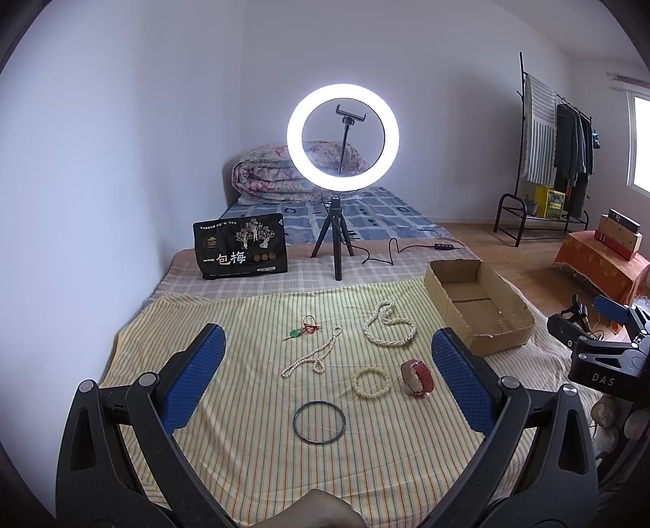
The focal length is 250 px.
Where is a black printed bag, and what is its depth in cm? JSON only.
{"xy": [240, 246], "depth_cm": 60.2}
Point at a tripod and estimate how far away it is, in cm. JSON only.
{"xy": [336, 220], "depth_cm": 62.4}
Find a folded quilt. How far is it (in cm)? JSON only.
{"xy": [276, 175], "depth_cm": 125.9}
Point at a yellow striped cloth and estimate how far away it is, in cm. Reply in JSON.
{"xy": [244, 447], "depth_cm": 24.0}
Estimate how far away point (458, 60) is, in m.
1.368
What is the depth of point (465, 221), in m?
2.058
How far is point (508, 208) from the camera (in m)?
1.690
